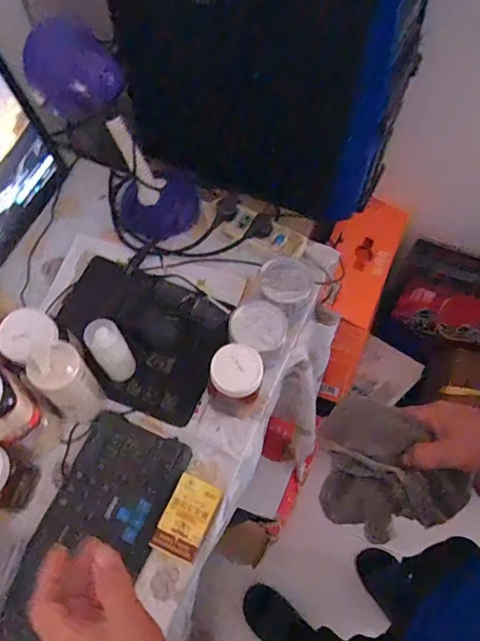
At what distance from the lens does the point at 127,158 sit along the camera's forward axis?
2.325ft

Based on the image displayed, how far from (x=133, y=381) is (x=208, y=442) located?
0.14 m

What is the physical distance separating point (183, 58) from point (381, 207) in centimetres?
56.6

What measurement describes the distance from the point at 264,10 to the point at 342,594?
135.8cm

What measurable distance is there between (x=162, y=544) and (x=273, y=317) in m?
0.32

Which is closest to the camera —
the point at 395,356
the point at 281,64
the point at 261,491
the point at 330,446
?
the point at 330,446

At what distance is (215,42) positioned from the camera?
0.79 metres

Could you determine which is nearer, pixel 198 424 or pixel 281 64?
pixel 198 424

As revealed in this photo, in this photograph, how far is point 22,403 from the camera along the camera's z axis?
57.0cm

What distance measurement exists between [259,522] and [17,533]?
0.68 metres

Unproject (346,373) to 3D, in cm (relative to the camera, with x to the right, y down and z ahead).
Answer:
(26.4, 14.2, 123.1)

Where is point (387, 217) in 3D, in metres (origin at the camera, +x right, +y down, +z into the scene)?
(0.347, -0.230, 1.205)

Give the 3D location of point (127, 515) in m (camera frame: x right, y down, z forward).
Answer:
(-0.145, 0.253, 0.607)

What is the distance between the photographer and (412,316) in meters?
1.32

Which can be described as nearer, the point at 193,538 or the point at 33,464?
the point at 193,538

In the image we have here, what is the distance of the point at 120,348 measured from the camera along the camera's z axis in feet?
2.11

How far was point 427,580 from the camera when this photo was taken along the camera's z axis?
0.71m

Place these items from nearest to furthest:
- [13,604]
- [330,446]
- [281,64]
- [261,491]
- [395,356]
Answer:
[330,446] < [13,604] < [281,64] < [261,491] < [395,356]

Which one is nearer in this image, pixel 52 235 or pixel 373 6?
pixel 373 6

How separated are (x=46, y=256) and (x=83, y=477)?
375mm

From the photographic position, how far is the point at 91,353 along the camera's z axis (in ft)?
2.11

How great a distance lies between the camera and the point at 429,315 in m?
1.31

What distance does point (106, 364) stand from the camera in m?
0.66
